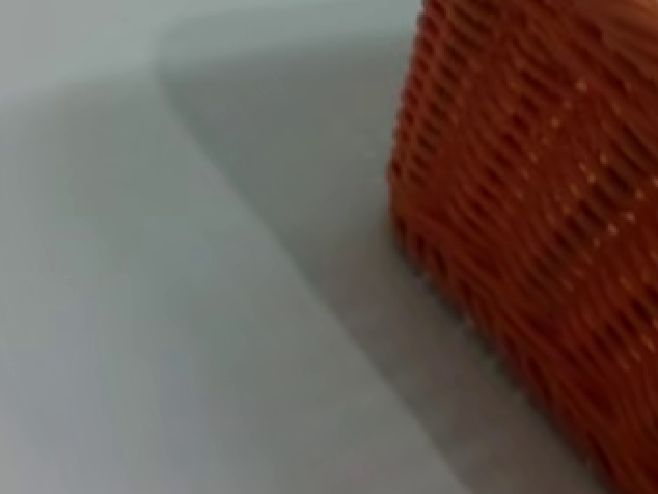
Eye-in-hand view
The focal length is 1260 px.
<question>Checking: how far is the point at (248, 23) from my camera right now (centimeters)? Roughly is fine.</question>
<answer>It's 36 cm away.</answer>
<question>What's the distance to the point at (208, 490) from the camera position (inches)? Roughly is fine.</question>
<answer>It's 9 in away.</answer>
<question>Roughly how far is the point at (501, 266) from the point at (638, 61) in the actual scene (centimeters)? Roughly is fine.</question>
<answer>It's about 7 cm.</answer>
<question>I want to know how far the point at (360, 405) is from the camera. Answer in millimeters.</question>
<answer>It's roughly 275 mm from the lens.</answer>
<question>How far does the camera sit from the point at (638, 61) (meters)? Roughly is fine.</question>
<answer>About 0.23 m from the camera.</answer>
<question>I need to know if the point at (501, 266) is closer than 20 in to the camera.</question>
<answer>Yes</answer>
